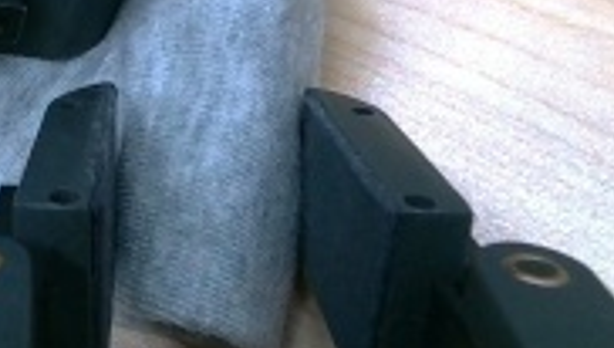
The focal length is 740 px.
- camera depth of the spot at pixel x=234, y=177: 0.089 m
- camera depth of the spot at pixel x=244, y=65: 0.092 m
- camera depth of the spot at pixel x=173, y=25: 0.095 m
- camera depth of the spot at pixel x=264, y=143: 0.091 m
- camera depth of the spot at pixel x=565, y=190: 0.112 m
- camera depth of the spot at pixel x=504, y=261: 0.073 m
